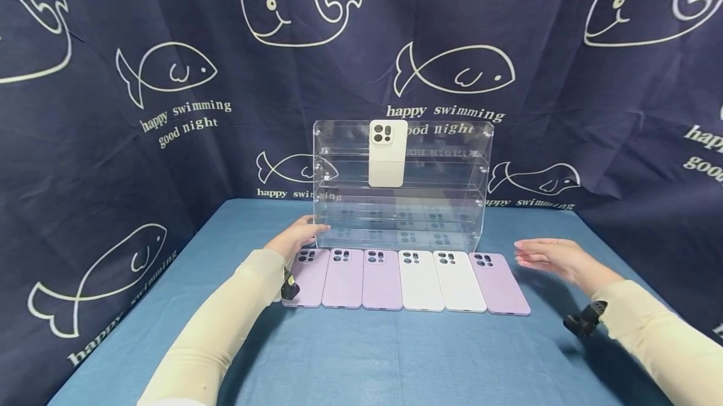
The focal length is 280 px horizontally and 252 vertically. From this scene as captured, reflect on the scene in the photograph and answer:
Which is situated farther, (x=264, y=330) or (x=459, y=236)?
(x=459, y=236)

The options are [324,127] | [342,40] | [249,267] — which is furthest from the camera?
[324,127]

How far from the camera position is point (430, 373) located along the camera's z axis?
0.42 metres

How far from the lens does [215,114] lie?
68.1 centimetres

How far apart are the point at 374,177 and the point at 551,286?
426 millimetres

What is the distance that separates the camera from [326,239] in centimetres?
66.0

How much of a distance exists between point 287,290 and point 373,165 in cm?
32.1

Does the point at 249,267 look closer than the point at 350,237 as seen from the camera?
Yes

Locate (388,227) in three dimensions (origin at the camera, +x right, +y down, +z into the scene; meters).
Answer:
(0.067, 0.068, 0.696)

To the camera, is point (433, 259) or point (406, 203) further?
point (406, 203)

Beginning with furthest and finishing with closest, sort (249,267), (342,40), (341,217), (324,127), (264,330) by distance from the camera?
1. (324,127)
2. (341,217)
3. (342,40)
4. (264,330)
5. (249,267)

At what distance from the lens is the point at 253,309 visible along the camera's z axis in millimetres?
395

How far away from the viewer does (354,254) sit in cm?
61.8

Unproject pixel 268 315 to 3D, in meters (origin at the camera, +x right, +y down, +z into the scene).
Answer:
(-0.171, 0.229, 0.501)

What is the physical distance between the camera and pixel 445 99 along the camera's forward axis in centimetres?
61.0

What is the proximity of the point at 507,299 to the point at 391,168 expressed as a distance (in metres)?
0.35

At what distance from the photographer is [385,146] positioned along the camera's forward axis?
566 mm

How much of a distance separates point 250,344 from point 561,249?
0.55 m

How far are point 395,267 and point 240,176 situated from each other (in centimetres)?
52.9

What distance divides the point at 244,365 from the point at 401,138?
20.39 inches

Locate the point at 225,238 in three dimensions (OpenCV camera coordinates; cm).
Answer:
(-34.2, 9.9, 68.5)

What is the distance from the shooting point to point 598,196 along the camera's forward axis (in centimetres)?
68.9

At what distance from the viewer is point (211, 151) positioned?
73.2cm
